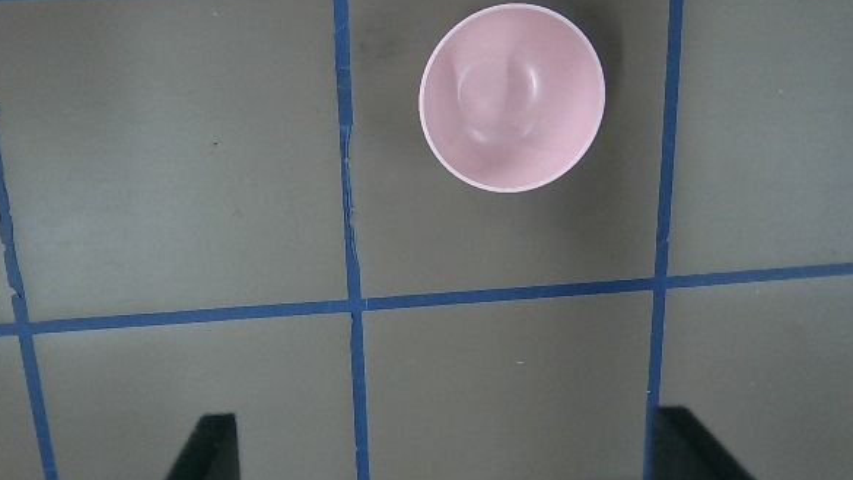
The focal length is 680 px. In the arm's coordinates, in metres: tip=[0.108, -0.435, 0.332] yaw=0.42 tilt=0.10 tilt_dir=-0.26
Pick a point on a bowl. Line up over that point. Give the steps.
Bowl: at (511, 92)
Spot straight below the gripper: (372, 187)
Offset right in the image: about 0.099 m
Offset up in the image: about 0.065 m
Image right, in the arm's axes = (cos(yaw), sin(yaw)) = (cos(0.42), sin(0.42)) = (0.913, 0.408)
Image up, in the arm's axes = (-sin(yaw), cos(yaw)) = (-0.408, 0.913)
Move = offset right * image right + offset up * image up = 0.099 * (0.913, 0.408) + 0.065 * (-0.408, 0.913) = (0.064, 0.100) m
Goal = tip + move = (0.108, -0.435) + (0.064, 0.100) = (0.172, -0.335) m
Length of the move = sqrt(0.064^2 + 0.100^2) = 0.119 m
Lined up before moving (within 0.02 m)? 0.119 >= 0.02, so no
